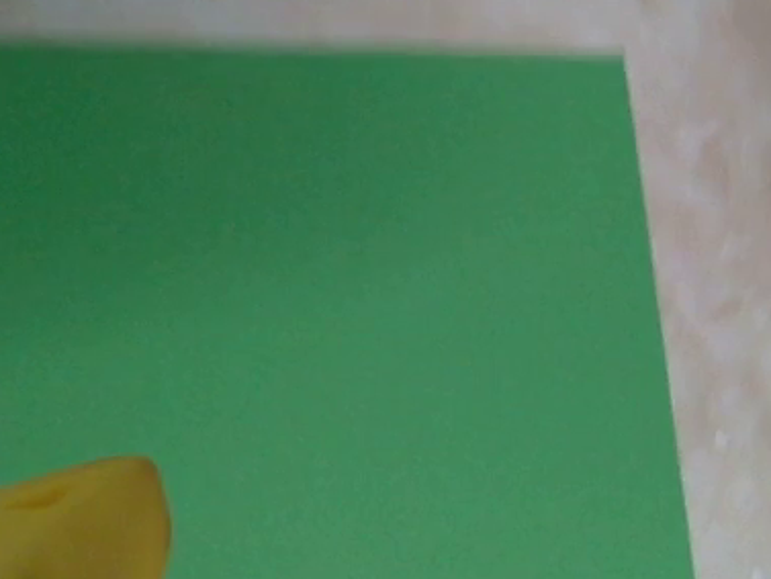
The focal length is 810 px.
**Is the fingertip distance to the green sheet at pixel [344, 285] shorter than 6 cm?**
No

